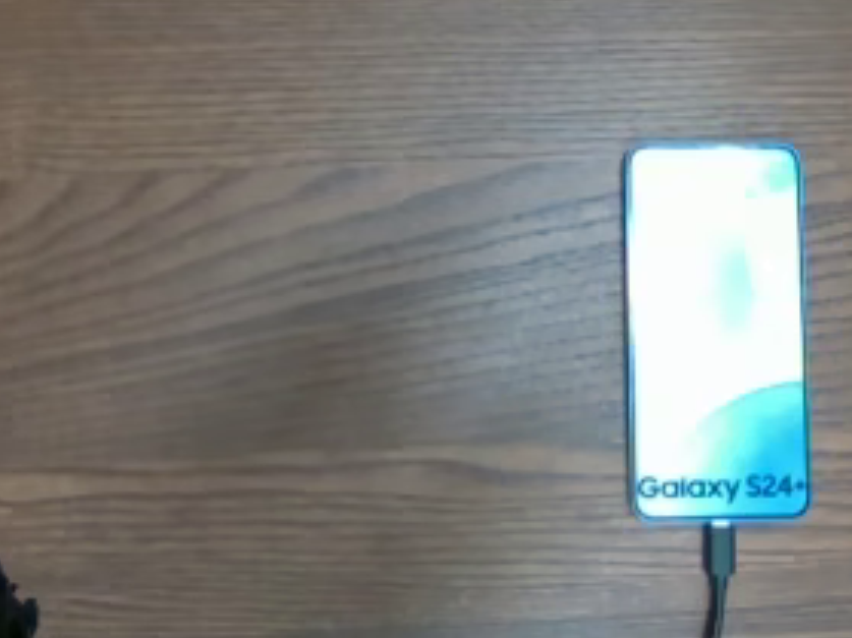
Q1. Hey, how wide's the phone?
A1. ~7.5 centimetres.

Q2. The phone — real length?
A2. ~15.5 centimetres.

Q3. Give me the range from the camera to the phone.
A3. ~41.9 centimetres.

